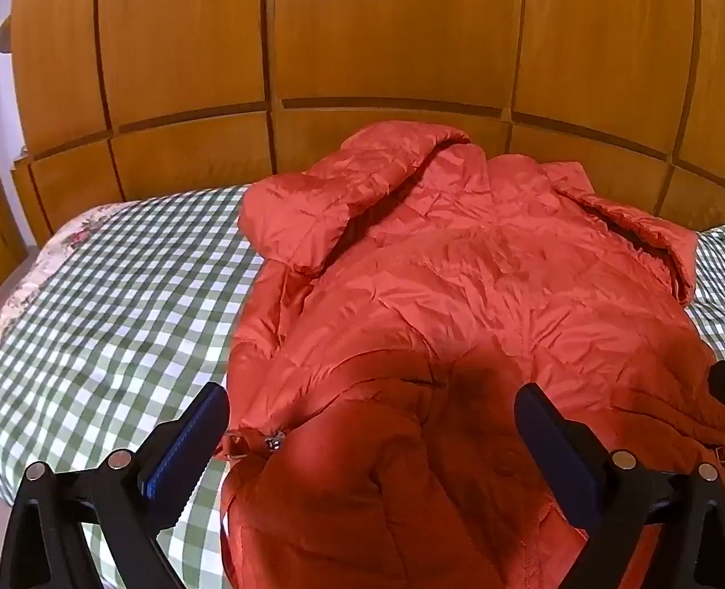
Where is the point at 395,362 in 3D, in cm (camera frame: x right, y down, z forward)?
(1.9, 4.1, 20.4)

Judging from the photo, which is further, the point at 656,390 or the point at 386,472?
the point at 656,390

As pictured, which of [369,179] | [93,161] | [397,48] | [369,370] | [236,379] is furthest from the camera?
[93,161]

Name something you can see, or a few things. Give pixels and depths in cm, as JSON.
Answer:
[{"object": "bed", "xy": [107, 308], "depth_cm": 33.4}, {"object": "red puffer jacket", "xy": [464, 308], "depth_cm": 25.2}]

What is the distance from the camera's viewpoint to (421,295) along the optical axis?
0.247 m

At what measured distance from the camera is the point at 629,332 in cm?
23.5

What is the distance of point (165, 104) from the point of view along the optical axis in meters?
0.512

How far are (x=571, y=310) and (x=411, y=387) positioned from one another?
0.561 ft

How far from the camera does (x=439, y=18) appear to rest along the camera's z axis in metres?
0.402

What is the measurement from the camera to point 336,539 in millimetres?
100

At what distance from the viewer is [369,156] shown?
401 mm

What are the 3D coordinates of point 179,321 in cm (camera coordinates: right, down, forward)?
(-19.0, 2.8, 32.3)

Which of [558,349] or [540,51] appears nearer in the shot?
[558,349]

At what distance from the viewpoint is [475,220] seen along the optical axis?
401 millimetres

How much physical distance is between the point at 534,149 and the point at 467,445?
530 millimetres

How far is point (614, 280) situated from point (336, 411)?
308mm

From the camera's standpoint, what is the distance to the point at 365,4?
0.399 m

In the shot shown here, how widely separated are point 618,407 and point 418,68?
0.530 metres
